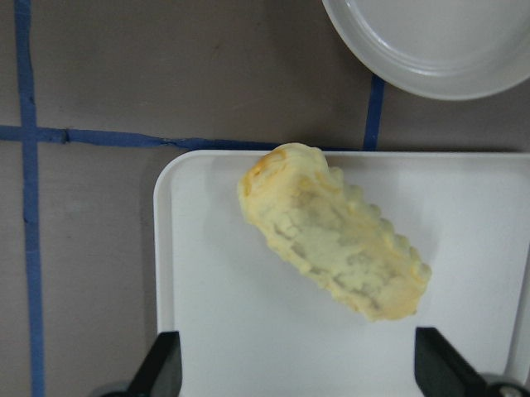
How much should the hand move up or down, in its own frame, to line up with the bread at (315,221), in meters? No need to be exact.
The up/down move of the end effector in its own frame that lines it up with the bread at (315,221) is 0.04 meters up.

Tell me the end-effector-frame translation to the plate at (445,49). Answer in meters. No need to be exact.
It's 0.11 meters to the right, 0.15 meters up and 0.12 meters forward.

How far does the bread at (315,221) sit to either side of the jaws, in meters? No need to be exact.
My estimate is 0.02 meters to the right.

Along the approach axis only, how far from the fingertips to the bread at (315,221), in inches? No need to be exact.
Roughly 3 inches.

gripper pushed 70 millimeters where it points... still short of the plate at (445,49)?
yes

